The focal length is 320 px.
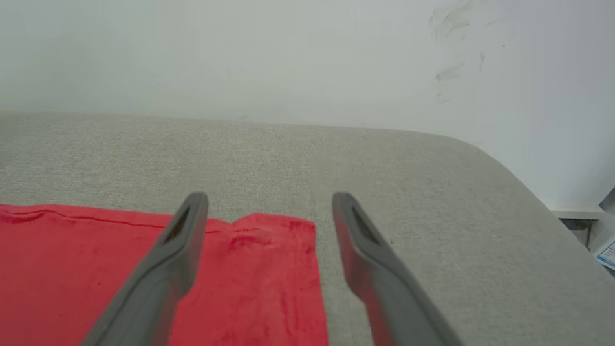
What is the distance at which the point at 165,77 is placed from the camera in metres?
0.525

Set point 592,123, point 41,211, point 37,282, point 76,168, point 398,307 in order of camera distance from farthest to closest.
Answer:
point 592,123 > point 76,168 > point 41,211 > point 37,282 > point 398,307

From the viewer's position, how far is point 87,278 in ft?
0.581

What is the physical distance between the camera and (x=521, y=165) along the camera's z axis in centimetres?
71.2

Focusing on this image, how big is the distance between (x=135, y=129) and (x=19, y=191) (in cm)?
13.8

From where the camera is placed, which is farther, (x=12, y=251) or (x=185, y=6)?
(x=185, y=6)

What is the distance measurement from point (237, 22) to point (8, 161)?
0.367 meters

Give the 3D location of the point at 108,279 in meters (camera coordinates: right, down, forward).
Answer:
(-0.124, 0.066, 0.180)

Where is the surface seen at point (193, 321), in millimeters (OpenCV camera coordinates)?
(-65, 85, 170)

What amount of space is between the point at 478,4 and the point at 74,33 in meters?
0.642

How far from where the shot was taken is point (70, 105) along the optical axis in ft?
1.737

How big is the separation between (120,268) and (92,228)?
1.78 inches

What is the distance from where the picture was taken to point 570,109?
64.7 cm

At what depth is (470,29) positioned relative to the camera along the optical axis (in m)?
0.542

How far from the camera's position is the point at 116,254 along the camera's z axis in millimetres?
194

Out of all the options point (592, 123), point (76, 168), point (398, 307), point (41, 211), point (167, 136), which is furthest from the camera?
point (592, 123)

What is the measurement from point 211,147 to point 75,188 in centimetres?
13.1

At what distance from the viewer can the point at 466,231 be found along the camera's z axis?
27.8 cm

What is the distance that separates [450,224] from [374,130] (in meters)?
0.183

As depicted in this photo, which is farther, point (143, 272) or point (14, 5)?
point (14, 5)

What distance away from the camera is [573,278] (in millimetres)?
258

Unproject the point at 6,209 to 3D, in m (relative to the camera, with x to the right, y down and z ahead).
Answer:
(-0.227, 0.027, 0.206)

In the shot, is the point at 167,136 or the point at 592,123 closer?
the point at 167,136
